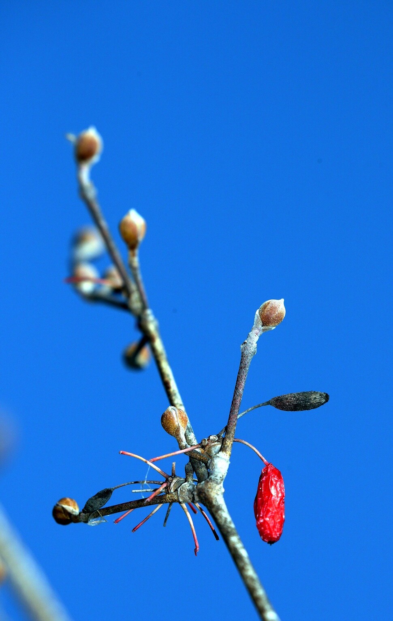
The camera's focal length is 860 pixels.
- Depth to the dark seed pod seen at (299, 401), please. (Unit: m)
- Roughly 0.168 meters.
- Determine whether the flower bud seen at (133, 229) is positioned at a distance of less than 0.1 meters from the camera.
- No.
